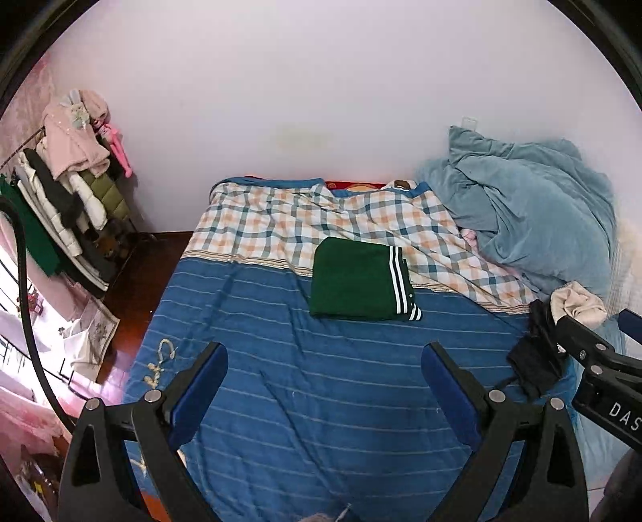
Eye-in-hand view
Straight-line distance, the blue striped bedcover at <321, 401> to the checked sheet at <281, 217>: 73 cm.
Along the camera's viewing axis, the checked sheet at <281, 217> is 100 cm out.
In this image, the depth of the folded green garment at <353, 279> is roughly 76 cm.
The image puts the blue striped bedcover at <321, 401> at a depth of 58 cm.
Between pixel <165, 277> and pixel <303, 405>, the greater distance from the camera belongs to pixel <165, 277>.
From where the picture was taken, pixel <366, 104> is about 86 cm away.
Pixel <524, 335> is at a depth of 63 cm.
The 3D distance between the folded green garment at <353, 279> and pixel <136, 266> comes to 164 cm.
